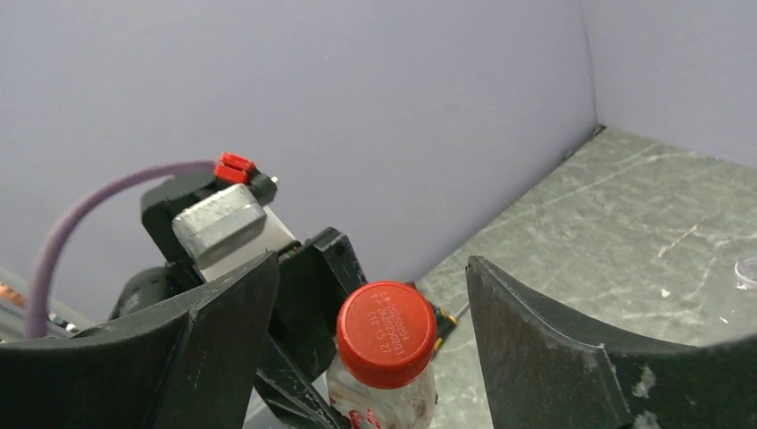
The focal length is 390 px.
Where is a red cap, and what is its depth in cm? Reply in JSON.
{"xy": [385, 319], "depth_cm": 14.6}
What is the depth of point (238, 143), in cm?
57.1
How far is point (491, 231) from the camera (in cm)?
79.6
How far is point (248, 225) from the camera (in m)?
0.209
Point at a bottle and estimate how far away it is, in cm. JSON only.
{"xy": [379, 374], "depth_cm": 13.7}
